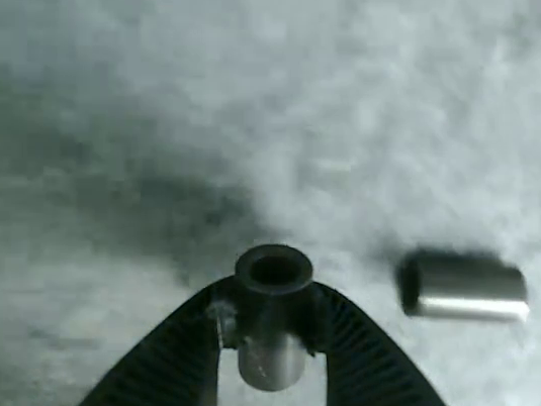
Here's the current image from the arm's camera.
What's the straight distance from the spot at (244, 336) over to the spare sleeve at (463, 288)? Use centimeters. Return JSON. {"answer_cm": 6.3}
Find the real distance, not the image one, between the spot at (499, 169) and the spot at (470, 115). Use centimeters. Return JSON. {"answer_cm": 2.0}
the depth at the spare sleeve at (463, 288)? Use centimeters. Return JSON. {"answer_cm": 12.5}
depth from camera for the spot at (287, 316)
Use centimeters. Return JSON. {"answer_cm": 10.2}
Estimate the real-world distance between the spot at (518, 348) and the spot at (489, 160). Use centimeters. Return JSON. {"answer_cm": 8.8}
Compute the depth of the spot at (62, 264) in camera coordinates. Use centimeters. Return JSON. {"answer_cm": 12.9}
